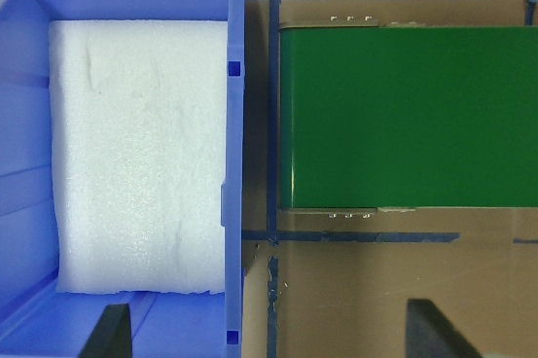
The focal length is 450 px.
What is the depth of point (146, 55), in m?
0.420
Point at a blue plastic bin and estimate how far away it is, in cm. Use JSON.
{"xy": [24, 326], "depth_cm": 37.4}
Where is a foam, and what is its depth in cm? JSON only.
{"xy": [139, 86], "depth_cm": 42.1}
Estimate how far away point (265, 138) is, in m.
0.449
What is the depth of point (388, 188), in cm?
37.4
